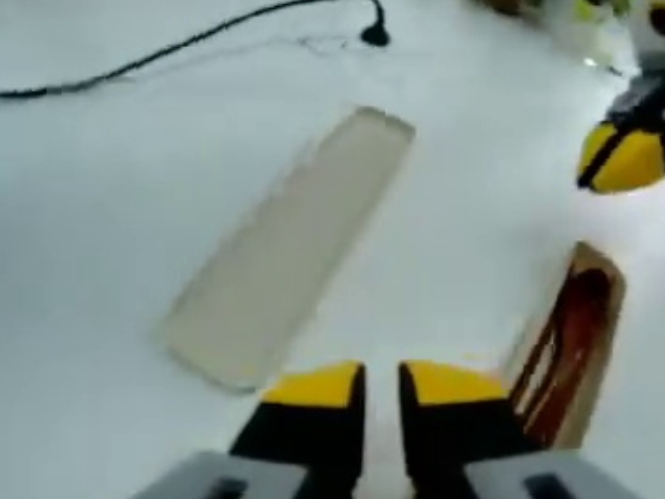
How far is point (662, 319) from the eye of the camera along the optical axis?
0.232 meters

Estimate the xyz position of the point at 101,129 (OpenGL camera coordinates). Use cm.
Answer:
(-16.7, 7.7, -23.3)

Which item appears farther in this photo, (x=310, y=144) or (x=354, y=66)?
(x=354, y=66)

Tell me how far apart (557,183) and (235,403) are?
12.56 inches

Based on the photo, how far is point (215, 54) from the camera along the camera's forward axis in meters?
0.324

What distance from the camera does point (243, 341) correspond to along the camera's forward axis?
0.173 metres

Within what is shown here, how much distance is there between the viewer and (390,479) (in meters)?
0.145

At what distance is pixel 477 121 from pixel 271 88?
7.86 inches

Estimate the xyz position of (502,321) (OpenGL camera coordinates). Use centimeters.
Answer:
(9.6, -4.4, -20.8)

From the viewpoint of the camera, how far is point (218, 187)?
226 millimetres

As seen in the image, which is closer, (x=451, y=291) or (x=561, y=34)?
(x=451, y=291)

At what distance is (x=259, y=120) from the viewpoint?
275 millimetres

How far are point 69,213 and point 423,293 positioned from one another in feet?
0.679

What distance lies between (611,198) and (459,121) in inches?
7.19

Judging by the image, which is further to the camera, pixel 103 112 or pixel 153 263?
pixel 103 112

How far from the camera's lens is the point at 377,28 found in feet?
1.293

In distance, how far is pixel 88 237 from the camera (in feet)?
0.600

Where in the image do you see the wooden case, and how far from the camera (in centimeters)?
(576, 341), 19.5 centimeters
